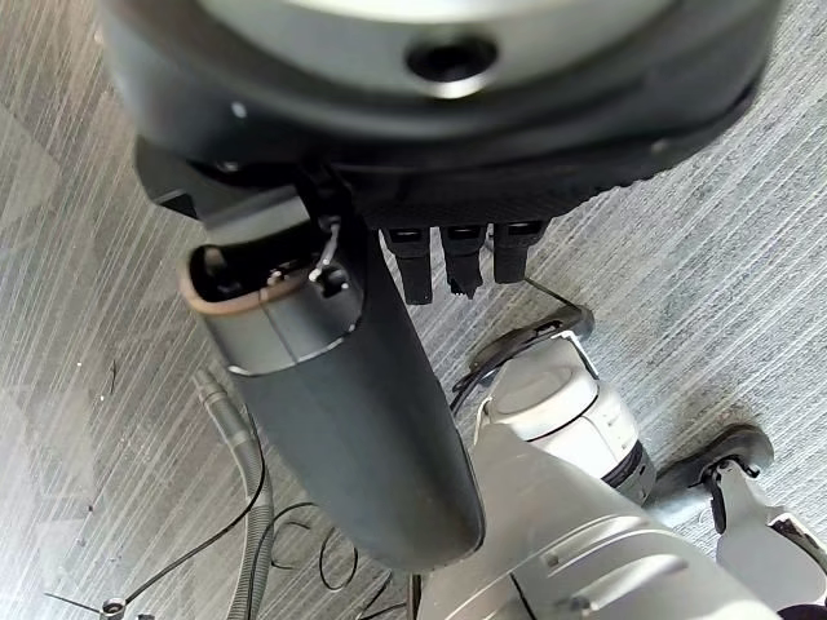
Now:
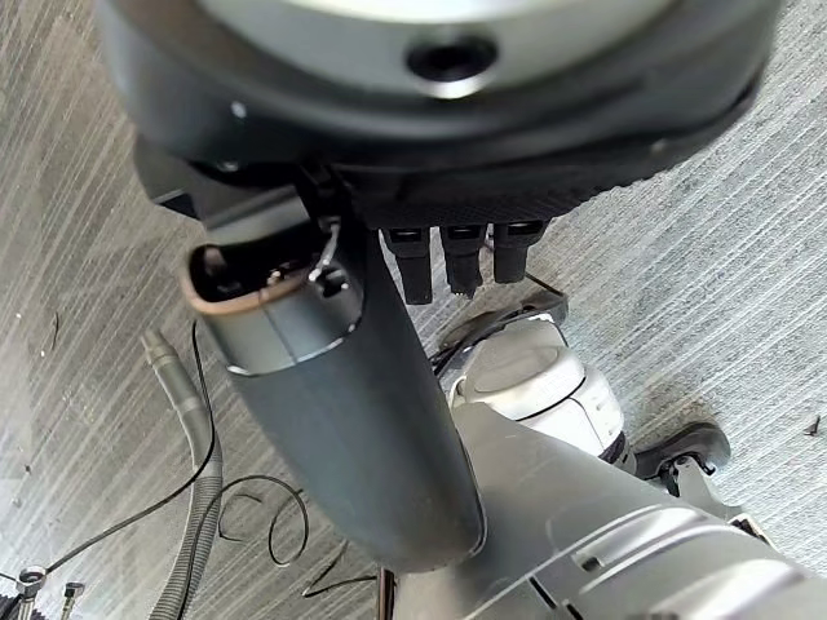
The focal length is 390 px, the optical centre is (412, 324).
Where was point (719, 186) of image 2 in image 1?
[733, 190]
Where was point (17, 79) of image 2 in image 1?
[70, 150]
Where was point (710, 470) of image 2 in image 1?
[754, 473]
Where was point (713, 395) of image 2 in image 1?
[752, 397]
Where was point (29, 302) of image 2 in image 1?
[88, 352]
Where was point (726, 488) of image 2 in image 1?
[776, 491]
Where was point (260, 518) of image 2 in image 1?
[309, 545]
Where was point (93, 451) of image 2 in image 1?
[150, 488]
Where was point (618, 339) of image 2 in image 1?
[648, 347]
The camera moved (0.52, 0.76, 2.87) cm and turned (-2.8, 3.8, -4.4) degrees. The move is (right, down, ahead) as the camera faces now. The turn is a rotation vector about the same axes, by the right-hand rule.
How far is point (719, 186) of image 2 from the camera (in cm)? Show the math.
In image 1: (733, 190)
Lens distortion: small
Without the rotation = (733, 190) rotated by (2.8, -3.8, 4.4) degrees = (706, 199)
Parallax in x = 706 - 719 = -13 px
Pixels from centre = 706 - 412 = 294 px
Depth = (focal length * move right - pixels from centre * move ahead) / parallax = (390 * 0.52 - 294 * 2.87) / (-13) = (202.8 - 843.78) / (-13) = -640.98 / (-13) = 49.3 cm
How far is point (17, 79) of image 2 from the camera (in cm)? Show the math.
In image 1: (70, 150)
Lens distortion: too large to triangulate
Estimated depth ≈ 79.0 cm
